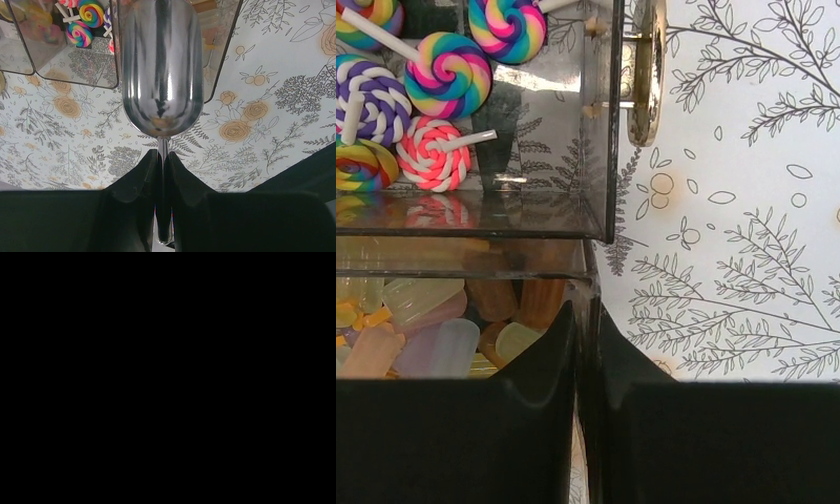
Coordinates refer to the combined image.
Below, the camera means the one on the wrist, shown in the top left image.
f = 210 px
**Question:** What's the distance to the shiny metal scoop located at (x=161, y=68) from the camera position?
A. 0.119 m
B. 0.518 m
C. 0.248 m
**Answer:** A

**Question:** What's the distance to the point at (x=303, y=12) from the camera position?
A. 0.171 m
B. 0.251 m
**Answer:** A

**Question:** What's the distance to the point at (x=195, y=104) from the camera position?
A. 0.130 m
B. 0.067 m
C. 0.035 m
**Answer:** A

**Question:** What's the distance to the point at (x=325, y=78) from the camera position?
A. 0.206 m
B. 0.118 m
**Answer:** A

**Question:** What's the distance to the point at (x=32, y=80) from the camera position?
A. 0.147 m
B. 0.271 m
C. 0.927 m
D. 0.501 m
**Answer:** B

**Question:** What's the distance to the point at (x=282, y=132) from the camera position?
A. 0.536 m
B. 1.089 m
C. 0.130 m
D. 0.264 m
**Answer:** D

